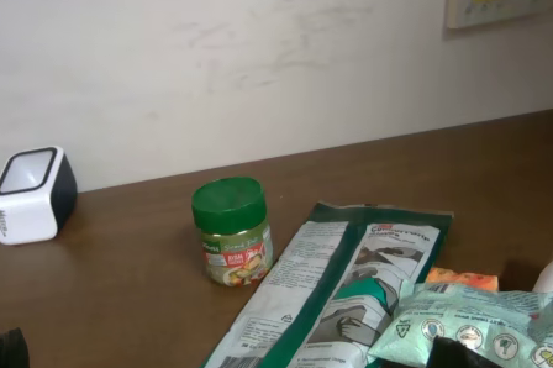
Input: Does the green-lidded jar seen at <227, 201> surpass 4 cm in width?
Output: Yes.
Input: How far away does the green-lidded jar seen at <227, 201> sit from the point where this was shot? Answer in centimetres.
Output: 34.5 cm.
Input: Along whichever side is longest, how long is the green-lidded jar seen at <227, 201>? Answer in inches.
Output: 3.8 in.
